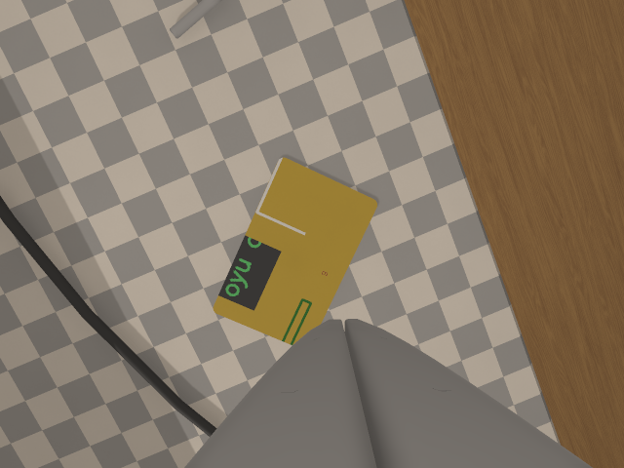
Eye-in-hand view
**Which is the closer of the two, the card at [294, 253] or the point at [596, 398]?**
card at [294, 253]

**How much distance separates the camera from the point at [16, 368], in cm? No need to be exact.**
20

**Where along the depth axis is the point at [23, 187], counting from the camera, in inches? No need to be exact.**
7

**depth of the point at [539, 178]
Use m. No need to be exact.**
0.98

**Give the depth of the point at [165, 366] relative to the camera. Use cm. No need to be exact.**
20

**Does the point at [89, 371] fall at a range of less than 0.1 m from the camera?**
nope

